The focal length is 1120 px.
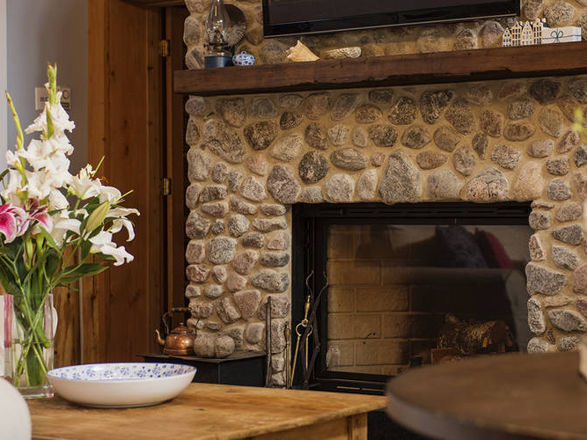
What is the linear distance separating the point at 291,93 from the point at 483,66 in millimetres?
990

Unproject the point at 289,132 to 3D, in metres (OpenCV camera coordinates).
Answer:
(-0.01, -0.35, 4.52)

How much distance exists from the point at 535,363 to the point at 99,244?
127 centimetres

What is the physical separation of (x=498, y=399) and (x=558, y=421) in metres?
0.14

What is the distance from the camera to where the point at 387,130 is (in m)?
4.26

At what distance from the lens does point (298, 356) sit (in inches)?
182

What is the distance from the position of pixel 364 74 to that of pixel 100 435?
7.32 feet

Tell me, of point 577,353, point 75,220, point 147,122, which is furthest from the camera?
point 147,122

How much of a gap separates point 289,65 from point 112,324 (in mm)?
2144

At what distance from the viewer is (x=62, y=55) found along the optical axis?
19.3 ft

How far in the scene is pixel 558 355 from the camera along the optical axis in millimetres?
1629

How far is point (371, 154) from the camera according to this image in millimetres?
4307

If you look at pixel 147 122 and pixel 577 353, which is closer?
pixel 577 353

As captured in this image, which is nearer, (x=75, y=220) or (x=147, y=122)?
(x=75, y=220)

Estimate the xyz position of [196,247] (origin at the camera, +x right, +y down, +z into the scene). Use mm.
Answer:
(-408, 117, 4820)

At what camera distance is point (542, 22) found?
12.6ft

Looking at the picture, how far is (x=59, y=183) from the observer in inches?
96.1

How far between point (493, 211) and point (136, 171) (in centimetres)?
243

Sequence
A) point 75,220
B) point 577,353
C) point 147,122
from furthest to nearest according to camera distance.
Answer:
1. point 147,122
2. point 75,220
3. point 577,353

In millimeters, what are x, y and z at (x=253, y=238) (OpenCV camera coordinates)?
(-165, 78, 4654)

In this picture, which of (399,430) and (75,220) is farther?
(399,430)

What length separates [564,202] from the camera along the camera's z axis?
3850 millimetres

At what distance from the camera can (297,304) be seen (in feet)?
15.3
